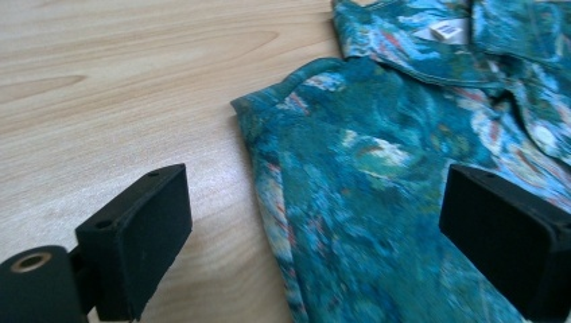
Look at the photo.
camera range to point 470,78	0.163 m.
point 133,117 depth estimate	0.126 m.
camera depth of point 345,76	0.141 m.
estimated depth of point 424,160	0.134 m.
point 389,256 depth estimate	0.109 m.
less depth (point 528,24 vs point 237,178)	Point 237,178.
